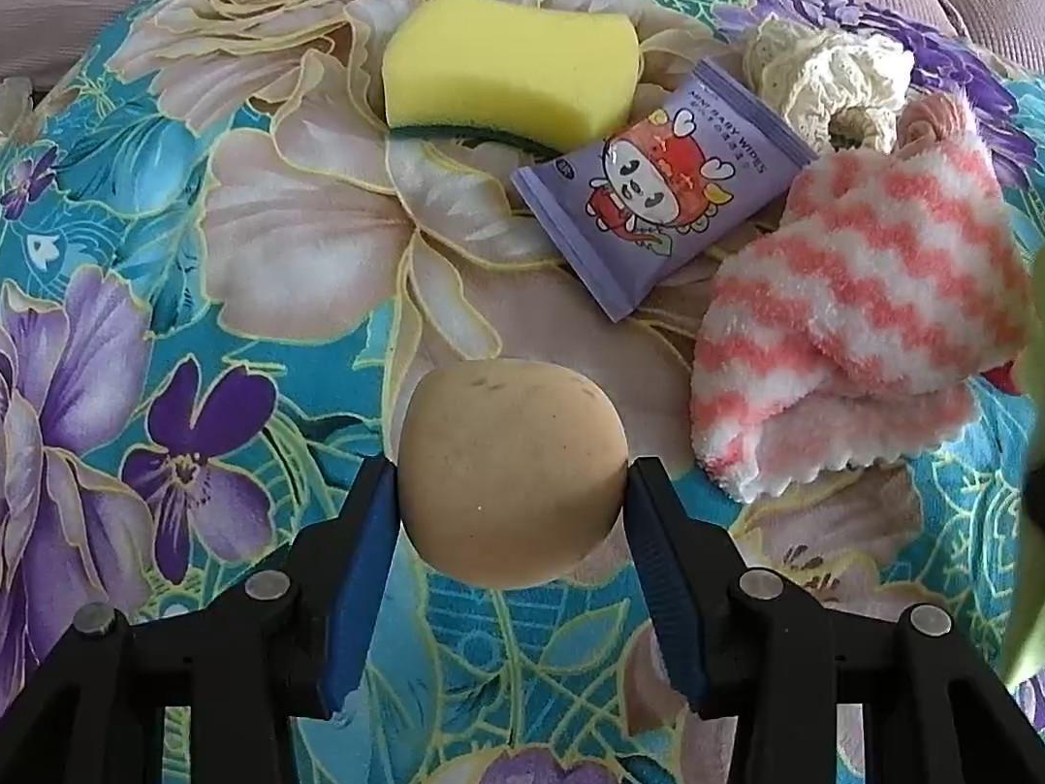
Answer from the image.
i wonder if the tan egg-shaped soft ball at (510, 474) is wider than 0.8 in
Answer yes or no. Yes.
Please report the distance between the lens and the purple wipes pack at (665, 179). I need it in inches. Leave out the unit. 7.5
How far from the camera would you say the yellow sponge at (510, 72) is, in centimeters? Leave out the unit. 20.7
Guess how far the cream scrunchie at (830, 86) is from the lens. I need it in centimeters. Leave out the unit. 20.4
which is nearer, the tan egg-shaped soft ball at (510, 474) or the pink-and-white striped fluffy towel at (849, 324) tan egg-shaped soft ball
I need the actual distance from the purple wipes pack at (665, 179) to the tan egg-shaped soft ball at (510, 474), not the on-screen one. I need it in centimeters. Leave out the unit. 12.3
